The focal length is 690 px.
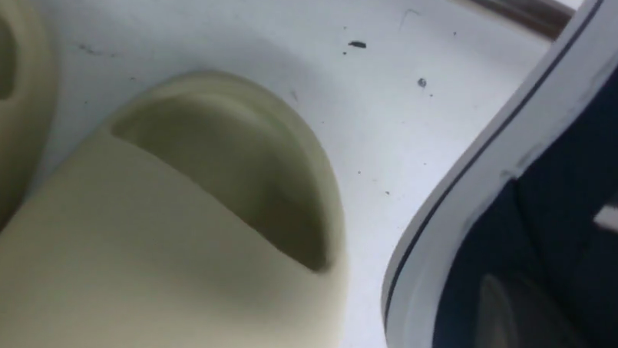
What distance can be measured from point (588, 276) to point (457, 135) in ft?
0.565

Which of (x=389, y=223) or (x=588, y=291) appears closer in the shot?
(x=588, y=291)

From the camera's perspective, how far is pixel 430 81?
258 mm

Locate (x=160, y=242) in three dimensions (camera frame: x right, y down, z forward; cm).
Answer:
(-4.0, 1.8, 18.4)

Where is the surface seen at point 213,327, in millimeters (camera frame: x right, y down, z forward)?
(-25, 41, 184)

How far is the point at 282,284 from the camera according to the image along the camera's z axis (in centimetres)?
20.3

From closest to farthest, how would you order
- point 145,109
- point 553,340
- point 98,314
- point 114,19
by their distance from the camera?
point 553,340, point 98,314, point 145,109, point 114,19

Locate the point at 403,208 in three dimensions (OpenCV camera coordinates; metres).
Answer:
(0.034, 0.012, 0.253)

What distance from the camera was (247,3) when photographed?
0.819ft

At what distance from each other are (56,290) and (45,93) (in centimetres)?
8.3

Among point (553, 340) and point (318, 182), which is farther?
point (318, 182)

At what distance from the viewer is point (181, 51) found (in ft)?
0.804

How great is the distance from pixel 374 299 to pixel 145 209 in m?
0.098

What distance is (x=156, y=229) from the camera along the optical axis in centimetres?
18.5

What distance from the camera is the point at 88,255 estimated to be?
0.572ft

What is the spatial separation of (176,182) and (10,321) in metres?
0.057

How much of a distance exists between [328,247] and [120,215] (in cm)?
6.8

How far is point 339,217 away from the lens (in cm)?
22.7

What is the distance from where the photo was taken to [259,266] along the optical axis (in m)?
0.199

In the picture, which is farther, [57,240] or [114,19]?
[114,19]

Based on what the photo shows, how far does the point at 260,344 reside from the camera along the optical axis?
0.194 metres

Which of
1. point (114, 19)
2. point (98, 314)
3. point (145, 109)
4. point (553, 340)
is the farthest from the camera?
point (114, 19)

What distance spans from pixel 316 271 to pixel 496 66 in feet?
0.352
